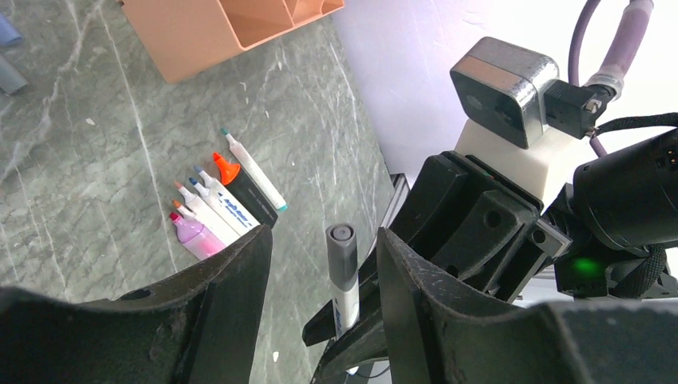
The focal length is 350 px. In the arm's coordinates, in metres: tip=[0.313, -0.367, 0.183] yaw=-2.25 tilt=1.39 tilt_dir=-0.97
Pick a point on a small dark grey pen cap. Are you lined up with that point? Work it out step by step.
Small dark grey pen cap: pixel (340, 234)
Going straight down, the gripper lands at: (117, 261)
Error right in the image ≈ -0.009 m (measured parallel to the ground, though from here the point appears right of the landing spot)
Error up in the image ≈ -0.003 m
Image right, in the arm's axes = (cos(yaw), sin(yaw)) = (cos(-2.25), sin(-2.25)) = (-0.628, -0.778)
Image up, in the arm's axes = (-sin(yaw), cos(yaw)) = (0.778, -0.628)
Move = error right × image right + error up × image up = -0.009 × (-0.628, -0.778) + (-0.003) × (0.778, -0.628) = (0.003, 0.009) m
Goal = tip + move = (0.313, -0.367) + (0.003, 0.009) = (0.316, -0.358) m
Distance to move = √(0.003² + 0.009²) = 0.009 m
Lined up (within 0.02 m)? 0.009 < 0.02, so yes
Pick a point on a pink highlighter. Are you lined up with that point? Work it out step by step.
Pink highlighter: pixel (198, 240)
Going straight down, the gripper lands at: (117, 261)
Error right in the image ≈ 0.050 m
Error up in the image ≈ 0.022 m
Image right, in the arm's axes = (cos(yaw), sin(yaw)) = (cos(-2.25), sin(-2.25)) = (-0.628, -0.778)
Image up, in the arm's axes = (-sin(yaw), cos(yaw)) = (0.778, -0.628)
Move = error right × image right + error up × image up = 0.050 × (-0.628, -0.778) + 0.022 × (0.778, -0.628) = (-0.014, -0.053) m
Goal = tip + move = (0.313, -0.367) + (-0.014, -0.053) = (0.299, -0.420) m
Distance to move = √((-0.014)² + (-0.053)²) = 0.055 m
Lined up (within 0.02 m)? 0.055 ≥ 0.02, so no
